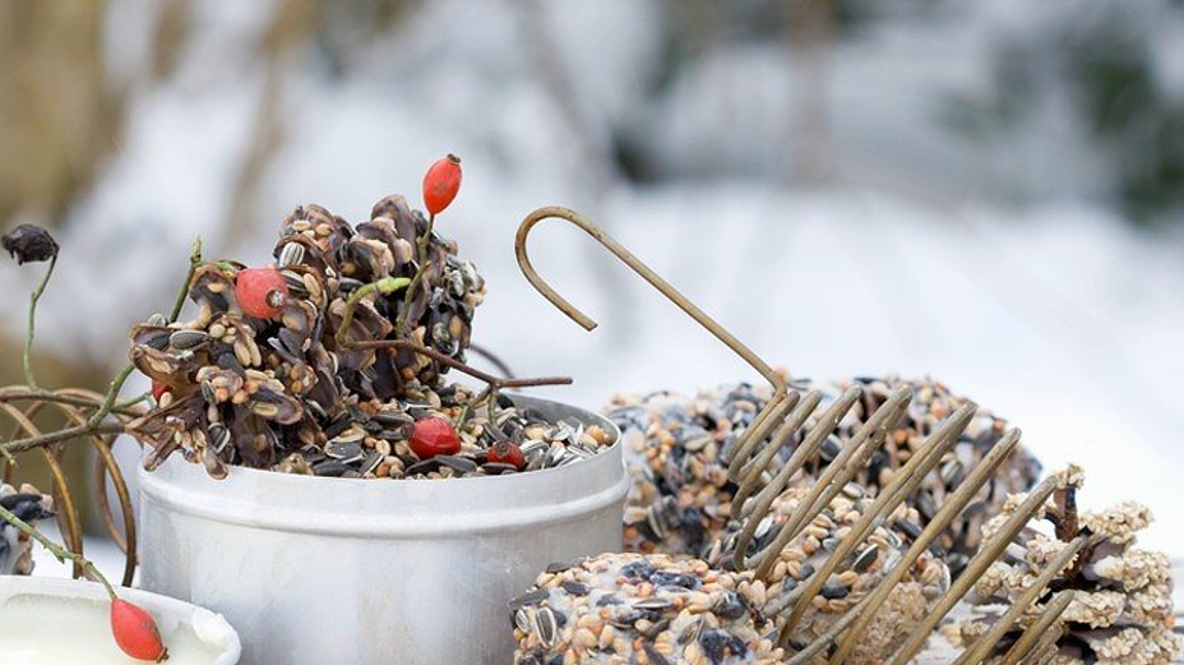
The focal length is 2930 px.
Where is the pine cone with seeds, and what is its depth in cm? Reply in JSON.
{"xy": [302, 345], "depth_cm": 77.0}
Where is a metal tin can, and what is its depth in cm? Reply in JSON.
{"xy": [372, 580], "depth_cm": 77.4}
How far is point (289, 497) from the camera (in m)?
0.77
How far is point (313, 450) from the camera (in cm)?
79.9
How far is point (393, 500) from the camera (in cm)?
76.7
